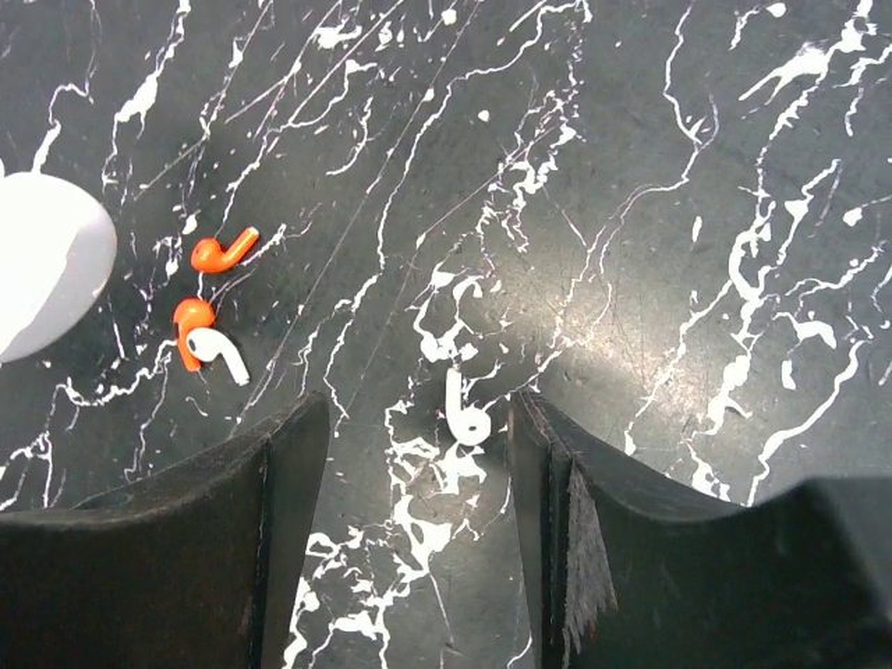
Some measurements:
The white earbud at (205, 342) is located 5.5 in from the end effector's fingertips.
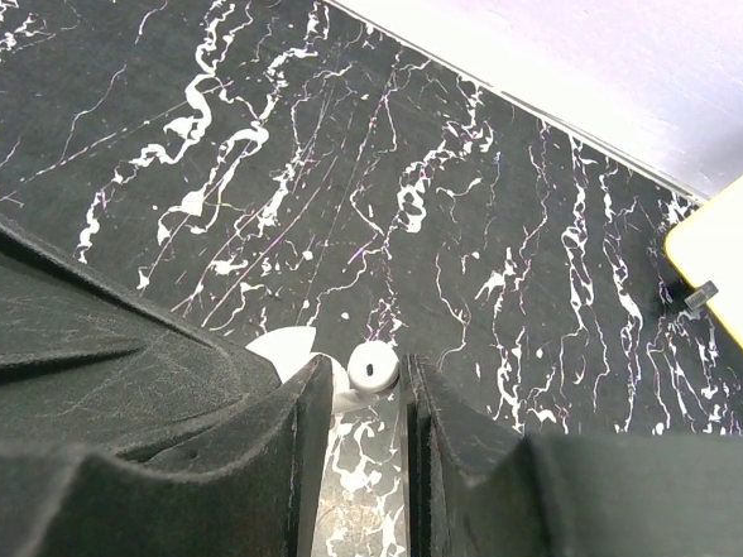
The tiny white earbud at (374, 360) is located 0.2 in from the end effector's fingertips.
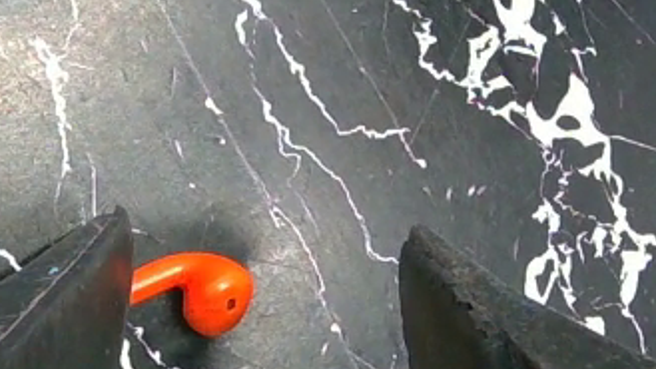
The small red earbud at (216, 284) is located 0.7 in from the end effector's fingertips.
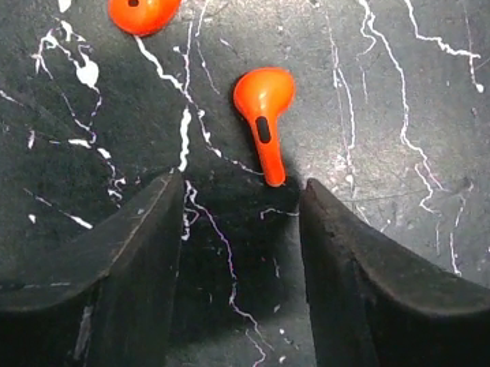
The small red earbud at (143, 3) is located 2.2 in from the end effector's fingertips.
